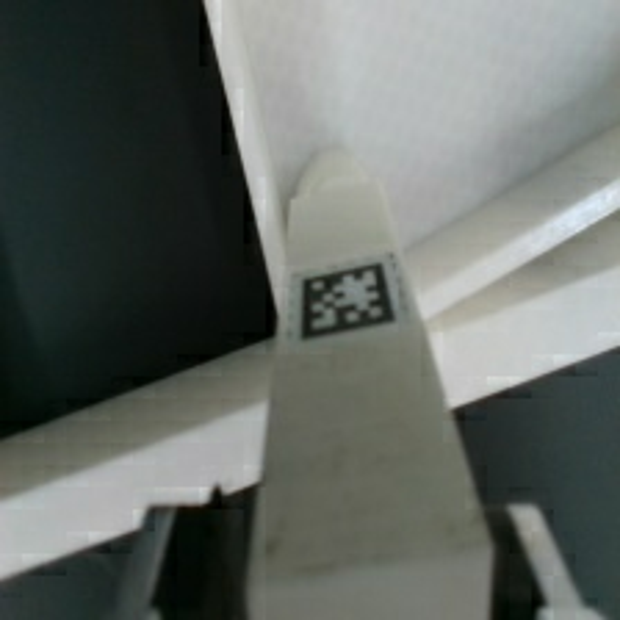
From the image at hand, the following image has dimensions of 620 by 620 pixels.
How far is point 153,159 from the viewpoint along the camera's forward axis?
0.175 m

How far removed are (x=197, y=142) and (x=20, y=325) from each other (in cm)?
9.1

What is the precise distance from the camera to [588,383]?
214 mm

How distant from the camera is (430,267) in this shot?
6.92 inches

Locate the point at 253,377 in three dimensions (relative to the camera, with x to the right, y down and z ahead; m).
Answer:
(-0.026, 0.017, 0.182)

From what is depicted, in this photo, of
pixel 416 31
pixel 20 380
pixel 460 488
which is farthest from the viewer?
pixel 20 380

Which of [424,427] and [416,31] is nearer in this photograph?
[424,427]

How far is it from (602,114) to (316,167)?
0.119 meters

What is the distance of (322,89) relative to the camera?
17.1 cm

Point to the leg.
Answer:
(347,388)

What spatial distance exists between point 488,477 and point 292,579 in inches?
7.37

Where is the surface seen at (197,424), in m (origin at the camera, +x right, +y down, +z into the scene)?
(-0.046, 0.027, 0.173)

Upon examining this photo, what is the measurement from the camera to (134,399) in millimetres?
194

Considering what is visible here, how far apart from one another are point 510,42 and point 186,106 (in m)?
0.127

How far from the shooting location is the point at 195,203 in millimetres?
180

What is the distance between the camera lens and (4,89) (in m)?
0.166

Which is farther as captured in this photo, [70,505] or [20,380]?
[20,380]

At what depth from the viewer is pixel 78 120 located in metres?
0.170
